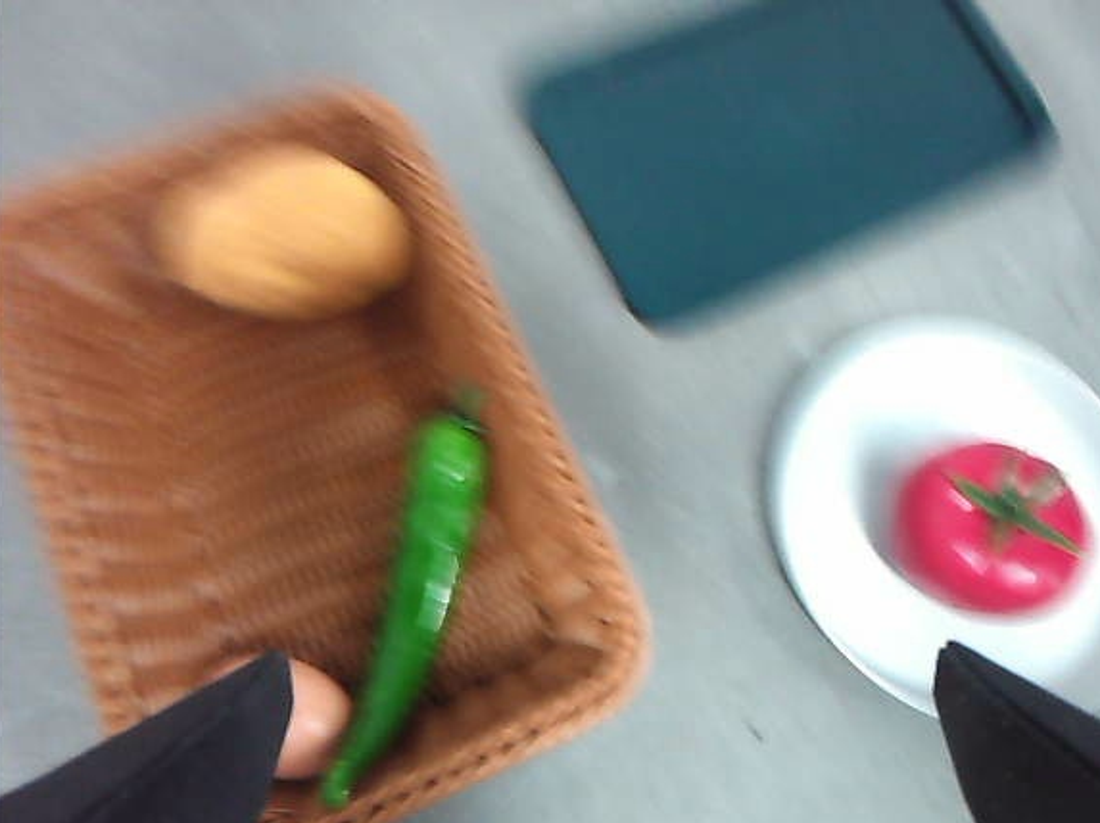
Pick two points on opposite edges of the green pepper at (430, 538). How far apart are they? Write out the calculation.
Real size ≈ 15.1 cm
Edge pixels: (369, 766), (466, 410)
Apparent size = √((466 - 369)² + (766 - 410)²) = 369 px
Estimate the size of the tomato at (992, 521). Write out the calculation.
Real size ≈ 7.1 cm
Edge pixels: (961, 605), (1019, 450)
Apparent size = √((1019 - 961)² + (605 - 450)²) = 165 px
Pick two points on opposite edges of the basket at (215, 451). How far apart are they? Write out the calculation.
Real size ≈ 29.9 cm
Edge pixels: (138, 154), (436, 801)
Apparent size = √((436 - 138)² + (801 - 154)²) = 712 px
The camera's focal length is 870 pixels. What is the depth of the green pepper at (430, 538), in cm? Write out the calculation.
Distance = focal length · real size / apparent size = 870 · 15.1 / 369 = 35.6 cm
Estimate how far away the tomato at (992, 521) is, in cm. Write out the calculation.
Distance = focal length · real size / apparent size = 870 · 7.1 / 165 = 37.4 cm
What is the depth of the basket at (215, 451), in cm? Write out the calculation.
Distance = focal length · real size / apparent size = 870 · 29.9 / 712 = 36.5 cm
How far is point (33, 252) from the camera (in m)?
0.376
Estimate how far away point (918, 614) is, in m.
0.414
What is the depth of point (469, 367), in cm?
38.8
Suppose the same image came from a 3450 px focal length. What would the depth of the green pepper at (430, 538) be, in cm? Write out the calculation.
Distance = focal length · real size / apparent size = 3450 · 15.1 / 369 = 141.2 cm
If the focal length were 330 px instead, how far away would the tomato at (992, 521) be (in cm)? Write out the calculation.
Distance = focal length · real size / apparent size = 330 · 7.1 / 165 = 14.2 cm
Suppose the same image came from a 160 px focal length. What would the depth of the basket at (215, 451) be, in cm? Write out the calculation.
Distance = focal length · real size / apparent size = 160 · 29.9 / 712 = 6.7 cm
